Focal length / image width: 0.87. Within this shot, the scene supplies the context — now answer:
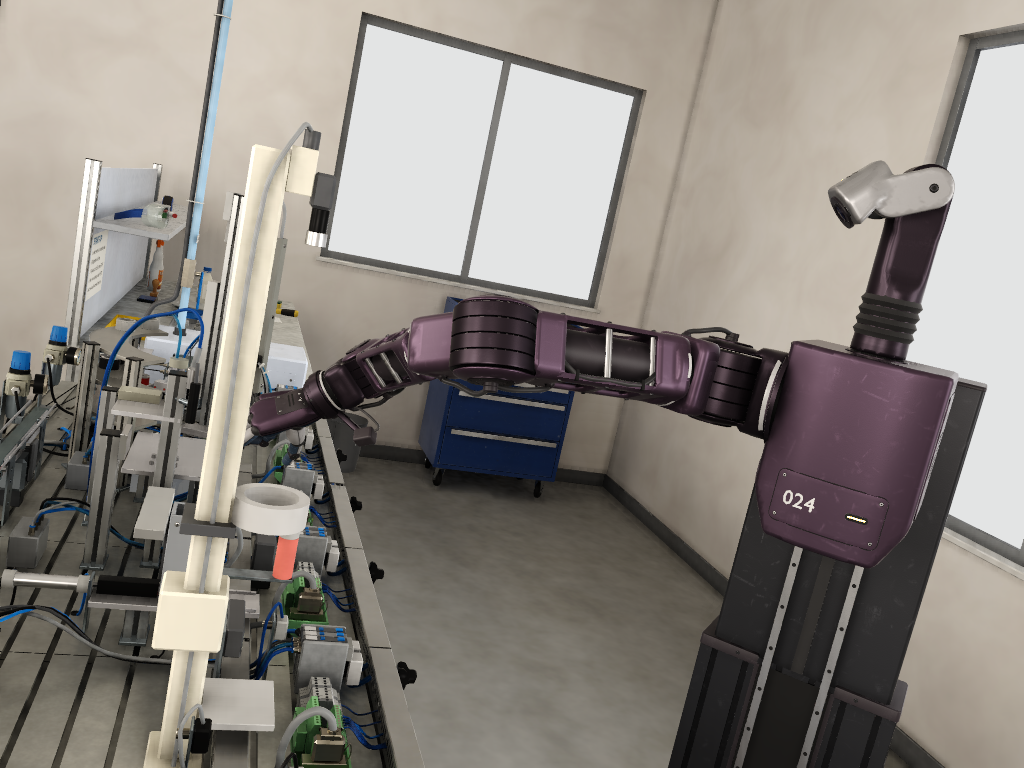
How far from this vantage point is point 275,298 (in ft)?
6.40

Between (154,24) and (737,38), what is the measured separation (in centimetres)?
292.7

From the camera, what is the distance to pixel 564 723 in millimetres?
2709

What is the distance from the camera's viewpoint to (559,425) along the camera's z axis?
15.710ft

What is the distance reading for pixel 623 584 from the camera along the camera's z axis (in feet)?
12.91

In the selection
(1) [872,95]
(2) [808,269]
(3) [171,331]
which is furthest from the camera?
(2) [808,269]

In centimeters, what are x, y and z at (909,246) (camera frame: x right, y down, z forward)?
(43.5, -15.0, 97.9)

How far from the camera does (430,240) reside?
193.77 inches

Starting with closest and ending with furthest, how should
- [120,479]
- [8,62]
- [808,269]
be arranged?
[120,479], [808,269], [8,62]

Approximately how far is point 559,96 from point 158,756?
14.722 ft

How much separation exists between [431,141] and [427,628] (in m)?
2.73

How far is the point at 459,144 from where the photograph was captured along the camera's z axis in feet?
15.90

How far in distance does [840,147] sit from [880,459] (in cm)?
313.8

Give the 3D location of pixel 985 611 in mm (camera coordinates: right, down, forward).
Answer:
(1438, 691, 2720)

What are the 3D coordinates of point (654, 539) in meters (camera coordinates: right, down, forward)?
(0.741, 0.808, 4.653)

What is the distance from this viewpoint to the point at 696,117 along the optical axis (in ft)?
16.49

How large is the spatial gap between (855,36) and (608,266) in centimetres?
183.2

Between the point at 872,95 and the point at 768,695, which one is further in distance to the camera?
the point at 872,95

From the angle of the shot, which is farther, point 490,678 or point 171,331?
point 490,678

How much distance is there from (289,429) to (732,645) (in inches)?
26.15

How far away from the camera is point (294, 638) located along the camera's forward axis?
1.15 meters

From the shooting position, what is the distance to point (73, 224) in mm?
4362

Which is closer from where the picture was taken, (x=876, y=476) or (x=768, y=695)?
(x=876, y=476)
